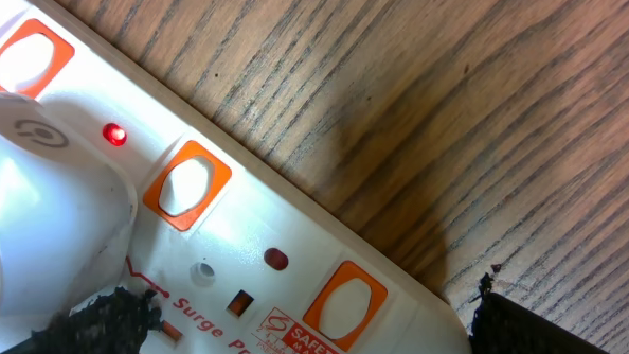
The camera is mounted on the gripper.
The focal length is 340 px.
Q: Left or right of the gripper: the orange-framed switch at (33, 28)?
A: left
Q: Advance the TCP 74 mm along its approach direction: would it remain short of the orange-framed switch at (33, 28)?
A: nope
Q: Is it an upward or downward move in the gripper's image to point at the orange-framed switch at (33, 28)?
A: up
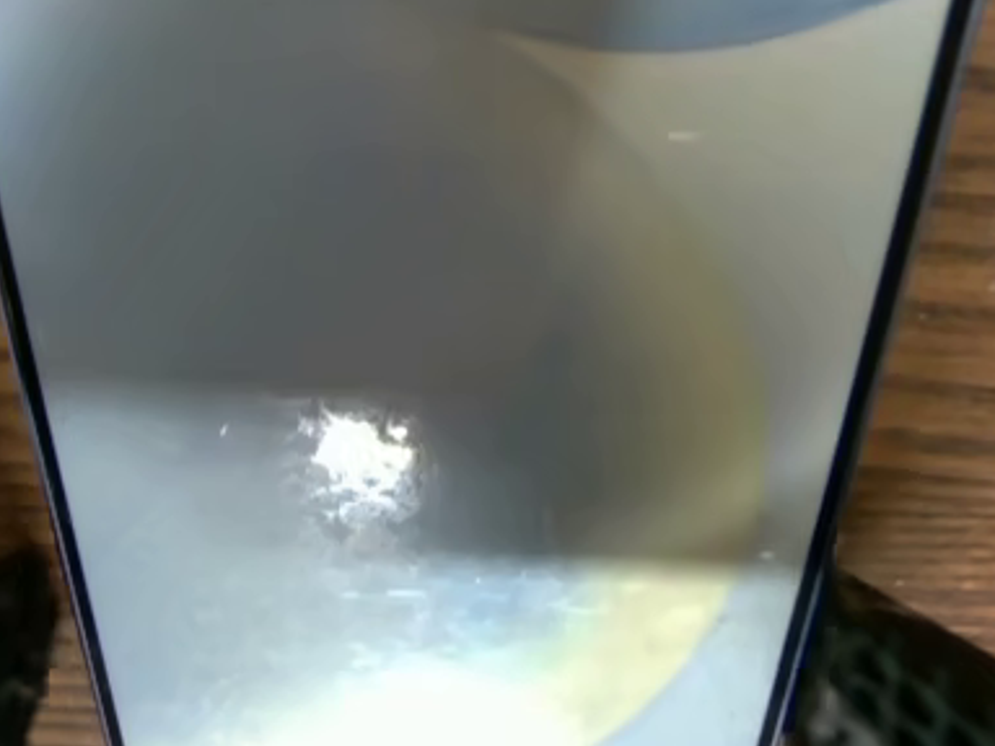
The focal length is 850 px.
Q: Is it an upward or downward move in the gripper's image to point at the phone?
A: up
